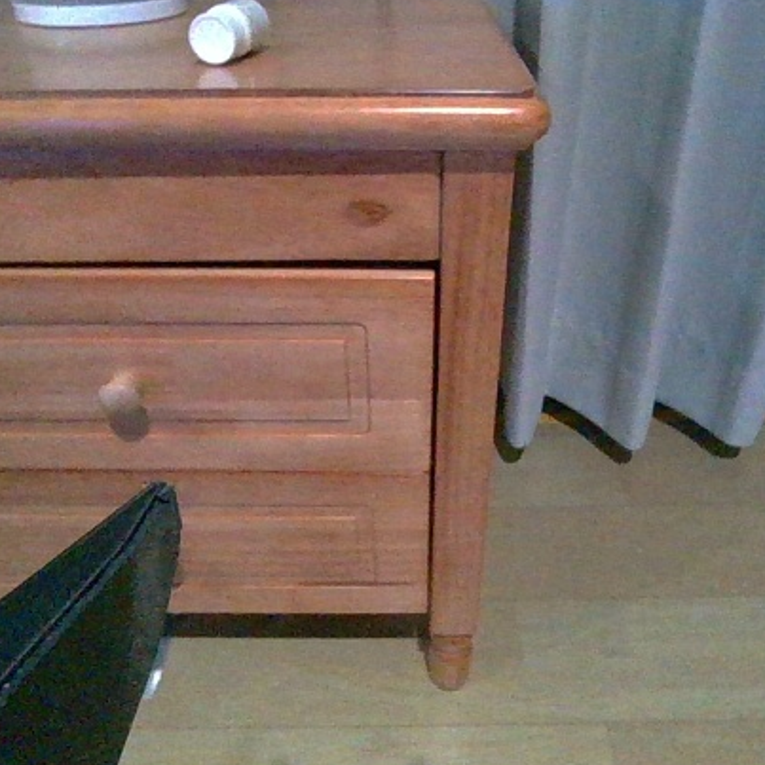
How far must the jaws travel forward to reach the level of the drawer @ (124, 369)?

About 31.1 centimeters.

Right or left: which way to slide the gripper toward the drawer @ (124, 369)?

Left.

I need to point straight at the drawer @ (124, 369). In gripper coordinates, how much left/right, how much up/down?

Left by 18.8 centimeters and down by 17.3 centimeters.

